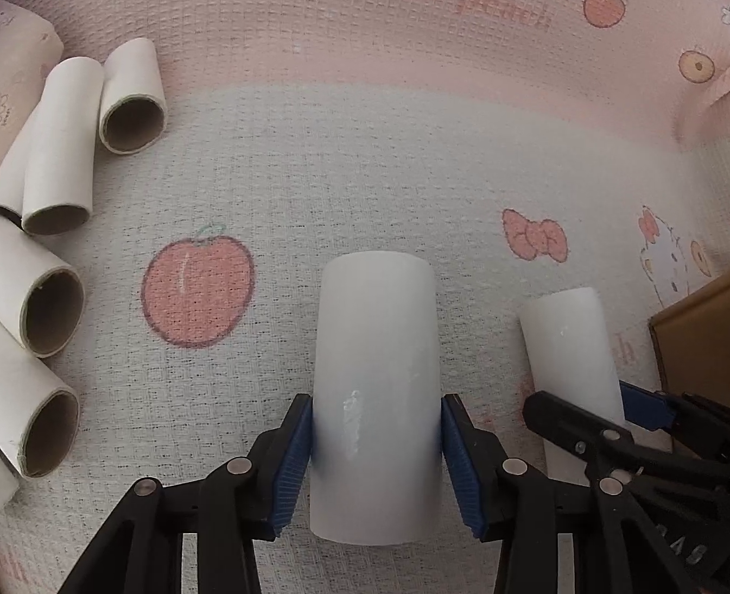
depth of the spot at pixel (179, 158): 0.163 m
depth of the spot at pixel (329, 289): 0.123 m
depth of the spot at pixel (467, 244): 0.172 m
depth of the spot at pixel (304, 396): 0.113 m
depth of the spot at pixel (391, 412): 0.100 m
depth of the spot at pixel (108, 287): 0.127 m
